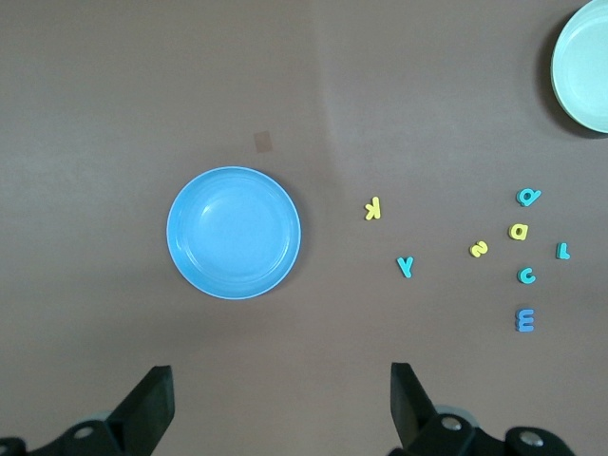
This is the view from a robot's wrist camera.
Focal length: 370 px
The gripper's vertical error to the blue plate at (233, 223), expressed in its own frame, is 4.0 cm up.
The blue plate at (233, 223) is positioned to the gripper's left.
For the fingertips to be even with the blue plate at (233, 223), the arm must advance 40.2 cm.
